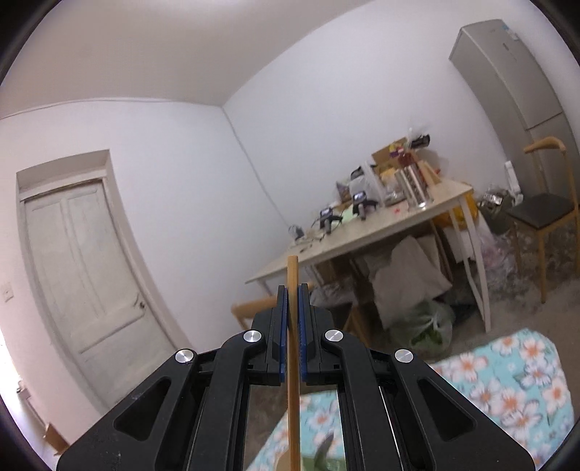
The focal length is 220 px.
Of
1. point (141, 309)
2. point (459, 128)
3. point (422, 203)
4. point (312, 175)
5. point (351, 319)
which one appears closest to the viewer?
point (422, 203)

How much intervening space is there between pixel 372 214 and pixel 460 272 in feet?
2.755

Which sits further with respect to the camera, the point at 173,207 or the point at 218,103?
the point at 218,103

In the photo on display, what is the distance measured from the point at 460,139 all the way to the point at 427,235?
1.067 m

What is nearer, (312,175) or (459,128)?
(459,128)

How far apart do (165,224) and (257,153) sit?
145.0 cm

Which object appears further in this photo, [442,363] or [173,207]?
[173,207]

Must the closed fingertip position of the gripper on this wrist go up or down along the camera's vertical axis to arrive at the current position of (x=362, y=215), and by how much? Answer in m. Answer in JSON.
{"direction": "up", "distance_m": 0.166}

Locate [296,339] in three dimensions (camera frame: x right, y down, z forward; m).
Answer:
(0.000, 0.048, 0.099)

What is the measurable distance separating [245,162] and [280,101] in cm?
82.5

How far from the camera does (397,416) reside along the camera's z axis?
0.049m

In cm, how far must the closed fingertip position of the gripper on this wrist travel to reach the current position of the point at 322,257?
85.3

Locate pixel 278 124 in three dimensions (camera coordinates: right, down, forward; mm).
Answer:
(-205, -1265, 2246)

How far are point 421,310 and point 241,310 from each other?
2.755 feet

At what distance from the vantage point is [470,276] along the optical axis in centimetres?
111.4

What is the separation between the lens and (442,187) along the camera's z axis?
865 millimetres

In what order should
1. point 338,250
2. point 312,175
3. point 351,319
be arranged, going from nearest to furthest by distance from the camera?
point 338,250 < point 351,319 < point 312,175

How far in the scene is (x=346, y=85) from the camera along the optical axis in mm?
1784

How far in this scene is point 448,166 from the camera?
157.8 centimetres

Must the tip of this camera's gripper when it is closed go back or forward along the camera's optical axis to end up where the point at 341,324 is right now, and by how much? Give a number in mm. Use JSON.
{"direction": "forward", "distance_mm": 787}

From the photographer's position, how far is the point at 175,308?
127.7 centimetres

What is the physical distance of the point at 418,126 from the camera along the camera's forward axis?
1.400m

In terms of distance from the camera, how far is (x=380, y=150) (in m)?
1.836

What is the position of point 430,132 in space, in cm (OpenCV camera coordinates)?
(120.4, -94.6, 157.1)

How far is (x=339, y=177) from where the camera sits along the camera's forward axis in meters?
2.115

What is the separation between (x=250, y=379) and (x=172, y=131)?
2.328 meters

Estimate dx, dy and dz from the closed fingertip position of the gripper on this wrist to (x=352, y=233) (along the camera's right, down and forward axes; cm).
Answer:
(26.1, -6.0, 88.9)
